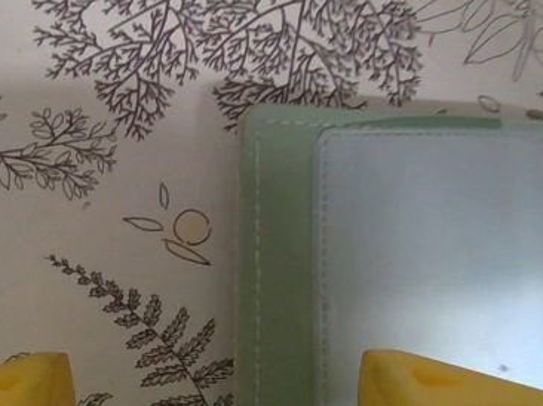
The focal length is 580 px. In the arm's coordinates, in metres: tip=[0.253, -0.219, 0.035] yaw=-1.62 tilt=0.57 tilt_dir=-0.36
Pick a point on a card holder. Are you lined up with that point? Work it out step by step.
Card holder: at (462, 252)
Where the gripper would land: (197, 347)
Offset right in the picture ≈ 0.059 m
Offset up in the picture ≈ 0.017 m
Picture right, in the arm's axes = (cos(yaw), sin(yaw)) = (cos(-1.62), sin(-1.62)) = (-0.049, -0.999)
Picture up, in the arm's axes = (-sin(yaw), cos(yaw)) = (0.999, -0.049)
Move = offset right · picture right + offset up · picture up = 0.059 · (-0.049, -0.999) + 0.017 · (0.999, -0.049) = (0.014, -0.060) m
New position = tip + move = (0.253, -0.219) + (0.014, -0.060) = (0.267, -0.279) m
Distance to move = √(0.014² + (-0.060)²) = 0.062 m
Lined up (within 0.02 m)? 0.062 ≥ 0.02, so no
